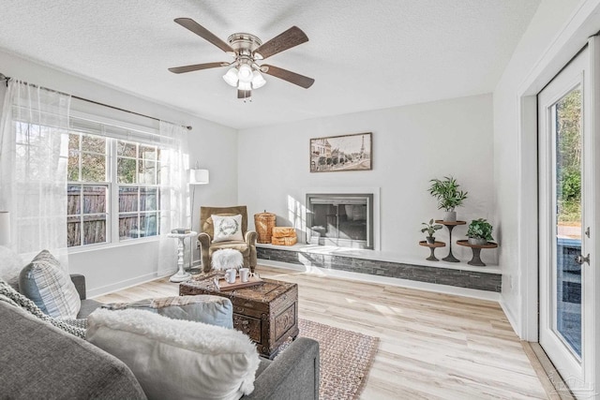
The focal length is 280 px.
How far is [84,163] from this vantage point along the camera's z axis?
10.6 feet

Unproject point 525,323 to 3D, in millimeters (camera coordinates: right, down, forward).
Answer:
(1840, 1010, 2248)

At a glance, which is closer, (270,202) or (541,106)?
(541,106)

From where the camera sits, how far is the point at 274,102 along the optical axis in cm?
385

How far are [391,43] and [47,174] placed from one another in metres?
3.50

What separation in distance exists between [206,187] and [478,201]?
13.5 feet

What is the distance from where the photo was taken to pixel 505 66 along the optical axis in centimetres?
276

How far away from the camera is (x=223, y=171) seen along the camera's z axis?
510cm

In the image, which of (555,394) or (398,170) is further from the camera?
(398,170)

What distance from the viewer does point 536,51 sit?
1.93 m

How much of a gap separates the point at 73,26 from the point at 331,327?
323cm

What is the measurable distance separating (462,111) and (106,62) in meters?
4.16

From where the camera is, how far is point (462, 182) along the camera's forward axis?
365cm

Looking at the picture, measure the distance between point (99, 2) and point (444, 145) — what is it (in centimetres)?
387

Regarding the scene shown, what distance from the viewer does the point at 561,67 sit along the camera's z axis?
1.78 metres

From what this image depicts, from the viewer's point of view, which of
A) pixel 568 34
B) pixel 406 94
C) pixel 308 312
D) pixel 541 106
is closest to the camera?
pixel 568 34

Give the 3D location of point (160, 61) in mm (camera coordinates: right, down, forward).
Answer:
(-1346, -1341, 2662)

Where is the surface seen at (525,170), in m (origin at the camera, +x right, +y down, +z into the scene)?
(1.84, -0.24, 2.25)

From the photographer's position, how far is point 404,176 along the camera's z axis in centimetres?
400

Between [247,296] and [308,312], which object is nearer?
[247,296]

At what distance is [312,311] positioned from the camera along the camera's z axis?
2.85 m

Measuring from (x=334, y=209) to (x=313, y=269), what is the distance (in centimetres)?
101

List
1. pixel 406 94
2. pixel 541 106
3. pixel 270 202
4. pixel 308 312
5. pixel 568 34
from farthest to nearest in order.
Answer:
pixel 270 202
pixel 406 94
pixel 308 312
pixel 541 106
pixel 568 34
